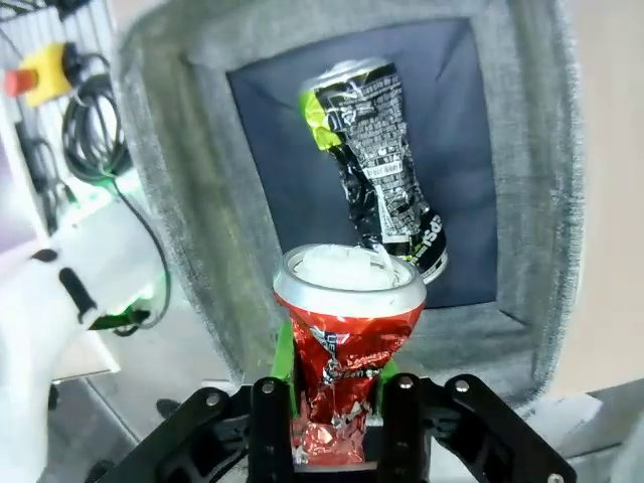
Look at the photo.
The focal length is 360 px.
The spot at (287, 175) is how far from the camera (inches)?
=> 9.9in
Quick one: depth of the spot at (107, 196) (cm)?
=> 44.2cm
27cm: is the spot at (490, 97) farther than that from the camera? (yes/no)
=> no
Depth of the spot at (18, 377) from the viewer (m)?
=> 0.254m
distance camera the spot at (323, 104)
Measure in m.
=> 0.173m
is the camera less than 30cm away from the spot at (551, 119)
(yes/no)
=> yes
